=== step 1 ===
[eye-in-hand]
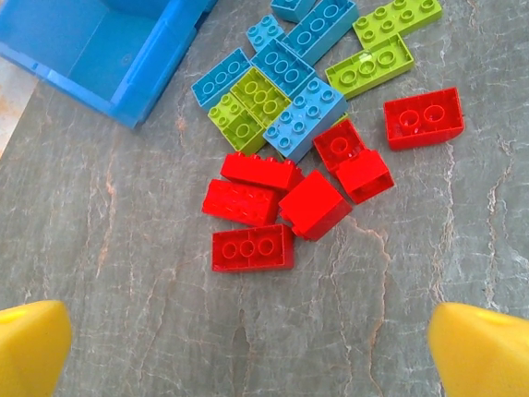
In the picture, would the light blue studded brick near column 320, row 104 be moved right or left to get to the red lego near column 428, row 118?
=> Right
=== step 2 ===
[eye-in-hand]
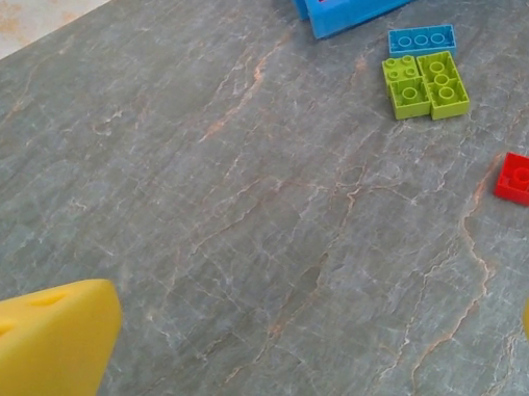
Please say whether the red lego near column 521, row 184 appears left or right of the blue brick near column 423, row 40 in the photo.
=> Right
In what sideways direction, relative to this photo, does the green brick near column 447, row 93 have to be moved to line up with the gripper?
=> Left
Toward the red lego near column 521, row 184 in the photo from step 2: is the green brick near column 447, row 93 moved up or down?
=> Down
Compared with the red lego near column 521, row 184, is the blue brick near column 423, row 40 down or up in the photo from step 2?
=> Up
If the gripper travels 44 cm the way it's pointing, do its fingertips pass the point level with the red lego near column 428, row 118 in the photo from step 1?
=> Yes
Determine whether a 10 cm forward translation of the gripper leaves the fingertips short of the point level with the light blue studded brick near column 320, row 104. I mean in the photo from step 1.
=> Yes
